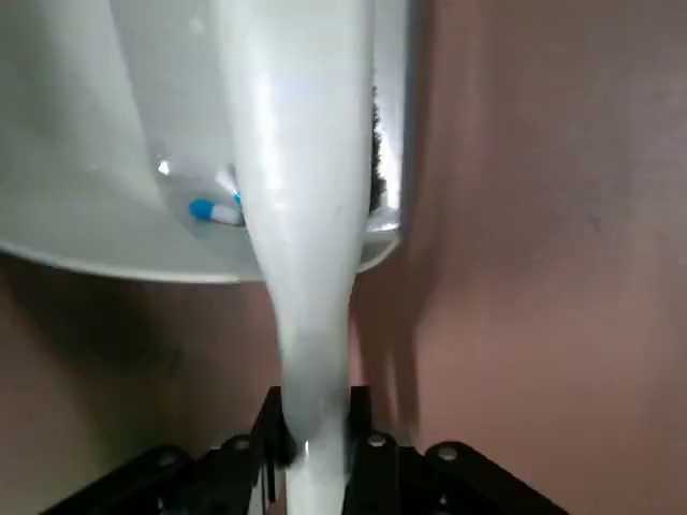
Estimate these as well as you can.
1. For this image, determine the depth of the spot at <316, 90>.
About 4 inches.
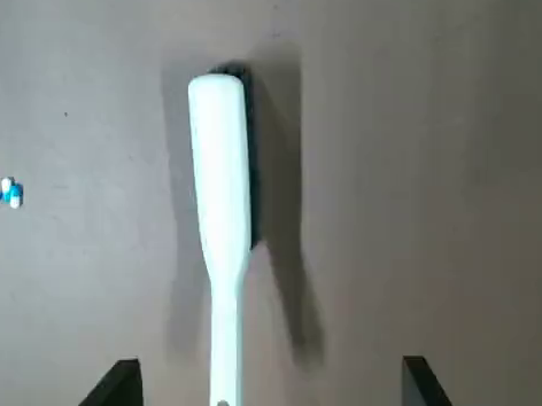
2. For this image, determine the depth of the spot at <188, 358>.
About 17 inches.
